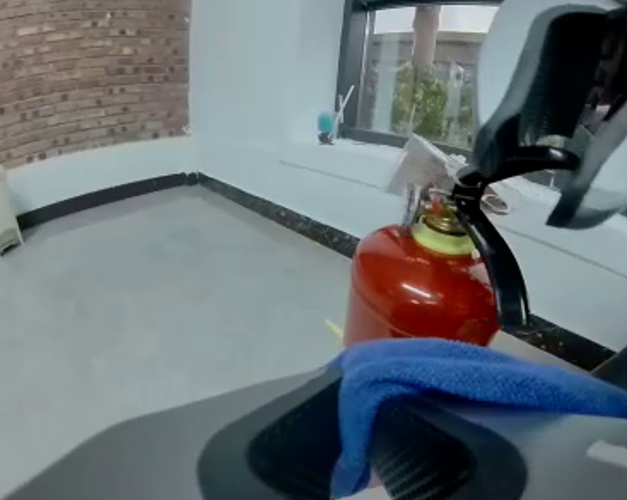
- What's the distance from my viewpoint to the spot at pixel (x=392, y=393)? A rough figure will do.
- Approximately 3 inches.
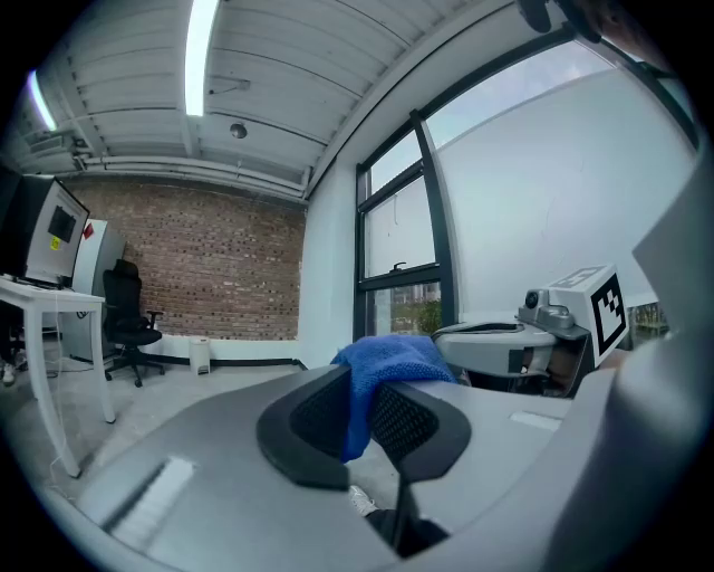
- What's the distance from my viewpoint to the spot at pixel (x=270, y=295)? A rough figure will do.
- Approximately 87 inches.
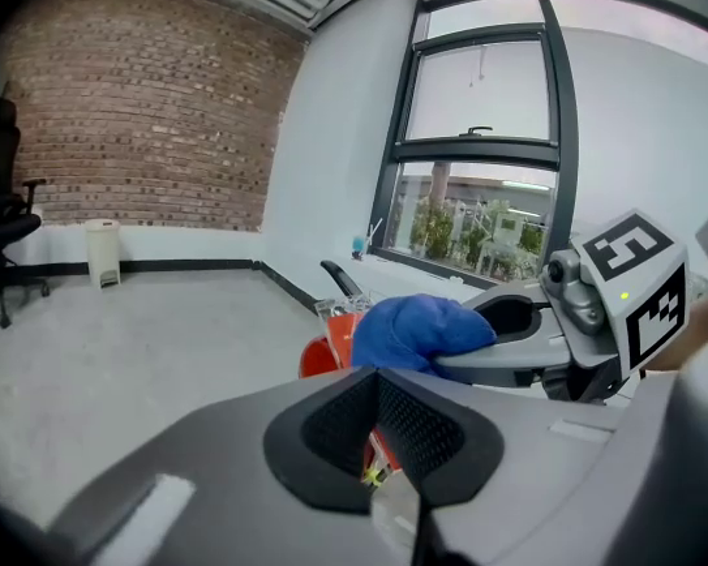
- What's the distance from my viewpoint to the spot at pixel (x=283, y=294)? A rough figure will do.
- Approximately 54 inches.
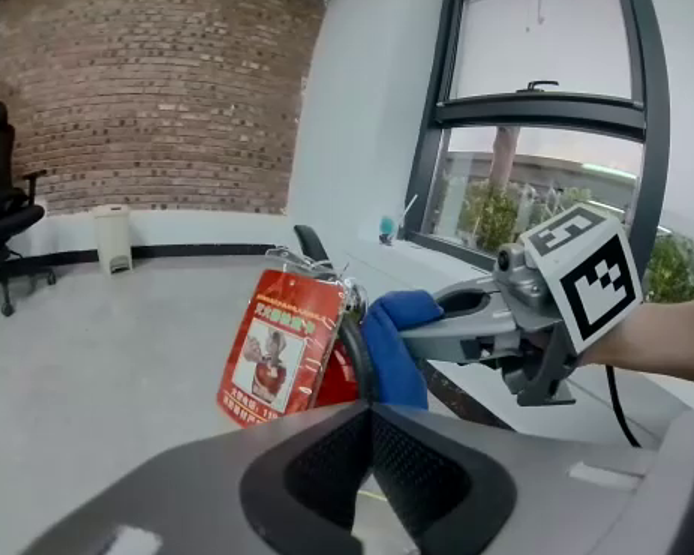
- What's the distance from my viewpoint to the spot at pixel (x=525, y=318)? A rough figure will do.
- Approximately 5 inches.
